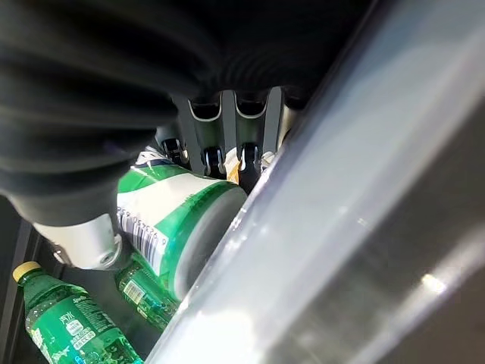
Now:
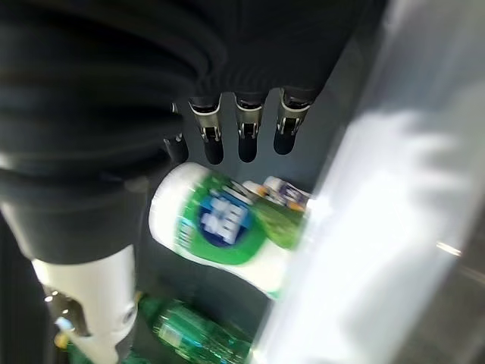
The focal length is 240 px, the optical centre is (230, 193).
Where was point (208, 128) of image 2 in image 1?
on the gripper
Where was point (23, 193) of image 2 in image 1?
on the gripper
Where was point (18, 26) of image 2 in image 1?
on the gripper
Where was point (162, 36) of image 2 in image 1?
on the gripper
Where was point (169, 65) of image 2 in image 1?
on the gripper
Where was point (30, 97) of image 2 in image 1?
on the gripper
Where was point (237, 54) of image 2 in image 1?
on the gripper
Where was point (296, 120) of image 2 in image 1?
on the gripper
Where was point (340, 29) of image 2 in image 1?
on the gripper
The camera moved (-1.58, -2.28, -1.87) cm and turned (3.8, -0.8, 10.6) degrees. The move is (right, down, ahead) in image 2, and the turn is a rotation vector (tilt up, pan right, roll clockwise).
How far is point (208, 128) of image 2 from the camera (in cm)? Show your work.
Same point in image 1: it moves with the camera, so can't triangulate
Depth by eye ≈ 13.1 cm
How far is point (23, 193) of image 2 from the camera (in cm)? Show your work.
Same point in image 1: it moves with the camera, so can't triangulate
Depth by eye ≈ 5.2 cm
